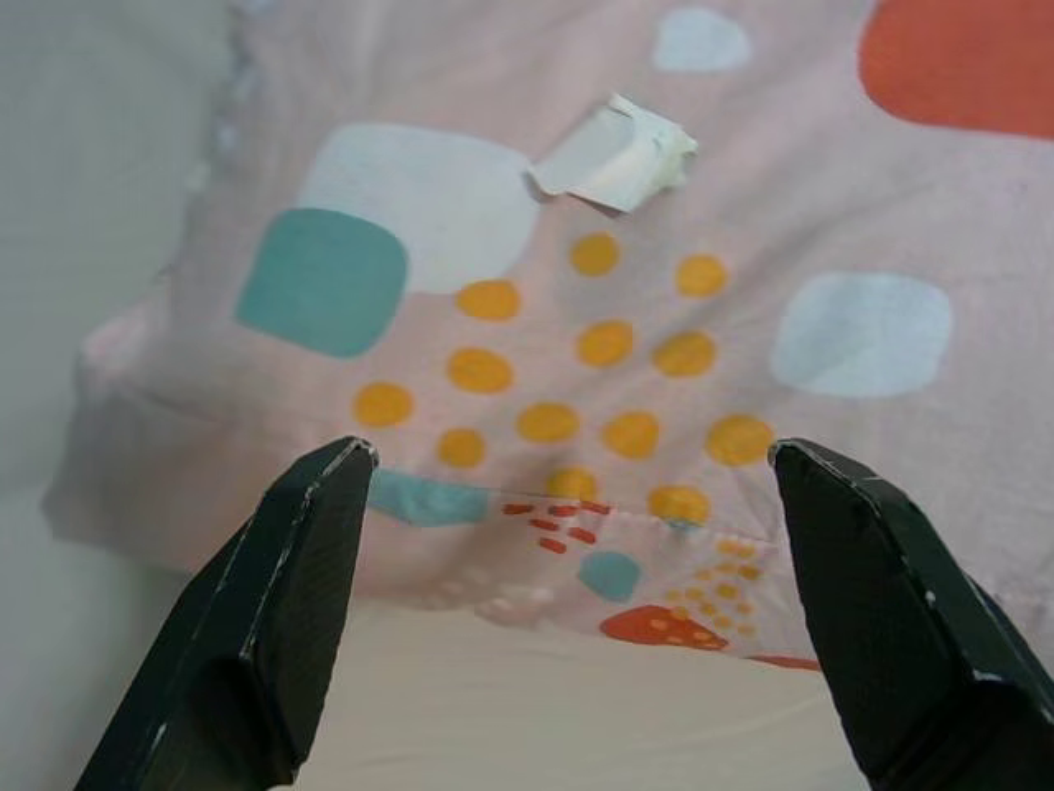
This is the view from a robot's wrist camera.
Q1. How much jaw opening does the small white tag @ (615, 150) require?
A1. approximately 3.5 centimetres

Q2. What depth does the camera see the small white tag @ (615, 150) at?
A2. approximately 19.6 centimetres

